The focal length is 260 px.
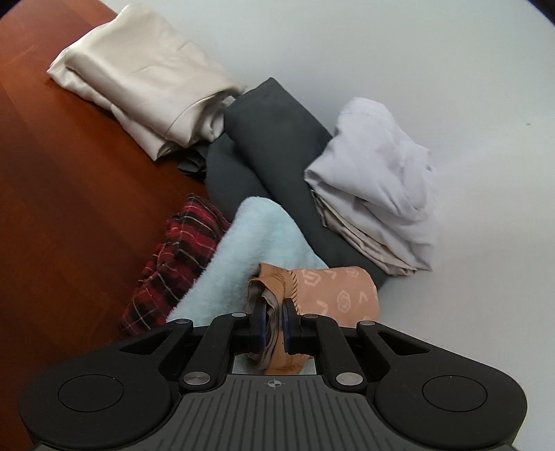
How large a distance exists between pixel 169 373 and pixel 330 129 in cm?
47.9

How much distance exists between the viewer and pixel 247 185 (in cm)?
28.5

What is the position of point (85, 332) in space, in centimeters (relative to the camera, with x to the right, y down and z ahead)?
(-17.5, 8.3, 17.9)

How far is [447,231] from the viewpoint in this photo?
0.337m

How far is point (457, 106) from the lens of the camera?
346 mm

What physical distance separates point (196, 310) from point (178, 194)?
8.48 inches

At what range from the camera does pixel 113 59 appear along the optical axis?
0.723 ft

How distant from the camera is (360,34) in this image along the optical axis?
320mm

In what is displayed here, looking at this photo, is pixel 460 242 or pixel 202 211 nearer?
pixel 202 211

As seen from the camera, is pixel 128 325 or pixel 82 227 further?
pixel 82 227

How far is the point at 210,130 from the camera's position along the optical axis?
1.025ft

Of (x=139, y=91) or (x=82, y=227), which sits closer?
(x=82, y=227)

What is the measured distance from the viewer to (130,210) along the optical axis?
0.860ft

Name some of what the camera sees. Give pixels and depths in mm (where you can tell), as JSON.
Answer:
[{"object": "white wall", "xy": [416, 52], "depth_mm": 311}, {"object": "light blue towel", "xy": [257, 239], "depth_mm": 203}, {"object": "tan patterned cloth", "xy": [333, 288]}, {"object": "red plaid garment", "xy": [173, 260], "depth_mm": 193}]

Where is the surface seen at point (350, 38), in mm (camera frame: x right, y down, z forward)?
(125, -345, 331)

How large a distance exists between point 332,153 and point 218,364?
0.271m

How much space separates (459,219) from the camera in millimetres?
331

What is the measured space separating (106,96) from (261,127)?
0.686 feet
